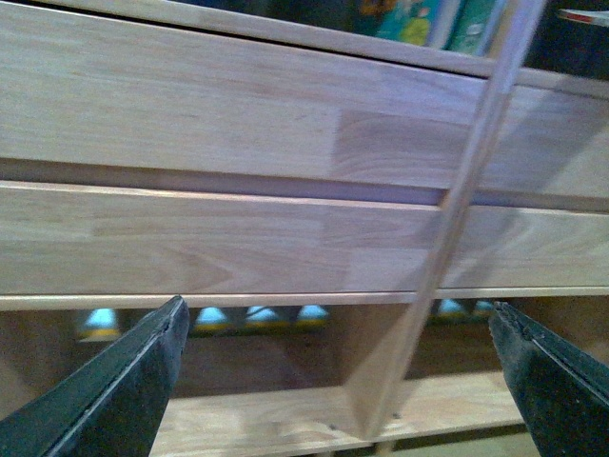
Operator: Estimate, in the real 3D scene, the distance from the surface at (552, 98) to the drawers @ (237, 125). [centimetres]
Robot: 36.6
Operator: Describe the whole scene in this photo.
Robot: A pale wooden unit with wide horizontal panels fills most of the view, with an open compartment beneath them and a slanted upright post on the right. A row of small bluish, glowing shapes shows at the back of the open compartment, and some green items are partly visible at the top. Two dark gripper fingers reach in from the lower corners.
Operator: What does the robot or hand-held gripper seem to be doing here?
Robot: Approaching a wooden shelf unit
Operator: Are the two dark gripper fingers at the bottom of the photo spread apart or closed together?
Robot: They are spread apart, with a wide gap between them.
